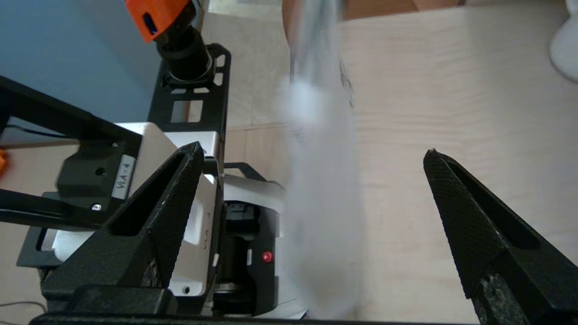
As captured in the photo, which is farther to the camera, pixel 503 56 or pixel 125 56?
pixel 125 56

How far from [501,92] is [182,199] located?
0.394m

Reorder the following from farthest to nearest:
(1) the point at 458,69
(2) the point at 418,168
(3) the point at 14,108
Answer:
(1) the point at 458,69
(2) the point at 418,168
(3) the point at 14,108

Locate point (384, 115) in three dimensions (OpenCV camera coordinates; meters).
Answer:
(0.113, -0.057, 0.345)

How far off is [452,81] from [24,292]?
5.259ft

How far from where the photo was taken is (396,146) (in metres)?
0.323

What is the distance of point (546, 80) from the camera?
0.347 metres

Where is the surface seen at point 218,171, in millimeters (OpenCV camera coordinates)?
(-130, 13, 527)

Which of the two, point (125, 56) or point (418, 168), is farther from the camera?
point (125, 56)

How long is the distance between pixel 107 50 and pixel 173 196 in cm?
99.0

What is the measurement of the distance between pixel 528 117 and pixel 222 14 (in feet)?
5.588

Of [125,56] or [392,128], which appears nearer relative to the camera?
[392,128]

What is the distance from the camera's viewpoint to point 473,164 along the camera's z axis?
30.4 centimetres

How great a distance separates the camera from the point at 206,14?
170.0 centimetres

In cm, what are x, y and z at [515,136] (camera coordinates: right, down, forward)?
(25.0, -3.1, 31.7)

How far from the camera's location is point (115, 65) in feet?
2.997

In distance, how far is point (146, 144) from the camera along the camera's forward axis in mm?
284

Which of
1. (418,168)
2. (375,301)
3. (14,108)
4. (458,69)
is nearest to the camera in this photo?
(14,108)

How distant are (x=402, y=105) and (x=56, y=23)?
0.920 m

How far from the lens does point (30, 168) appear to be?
1.305 meters

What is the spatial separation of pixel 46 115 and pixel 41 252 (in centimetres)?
13.9

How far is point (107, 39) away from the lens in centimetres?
83.2

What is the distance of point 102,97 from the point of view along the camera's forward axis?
1.054 m
